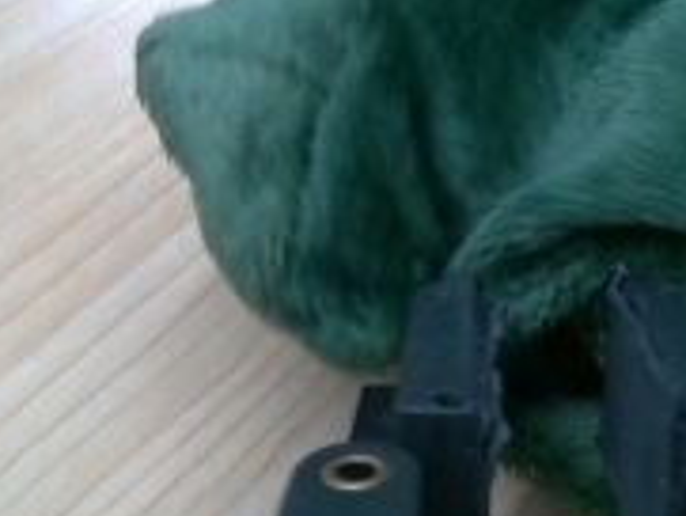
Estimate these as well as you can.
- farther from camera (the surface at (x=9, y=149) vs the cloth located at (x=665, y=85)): the surface at (x=9, y=149)
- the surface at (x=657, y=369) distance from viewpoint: 7.6cm
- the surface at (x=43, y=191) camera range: 19.3cm
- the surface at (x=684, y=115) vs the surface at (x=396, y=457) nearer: the surface at (x=396, y=457)
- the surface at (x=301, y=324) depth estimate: 10.7cm
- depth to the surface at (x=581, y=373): 10.2cm
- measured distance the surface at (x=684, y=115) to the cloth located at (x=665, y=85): 0.4cm
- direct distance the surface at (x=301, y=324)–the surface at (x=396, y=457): 4.0cm
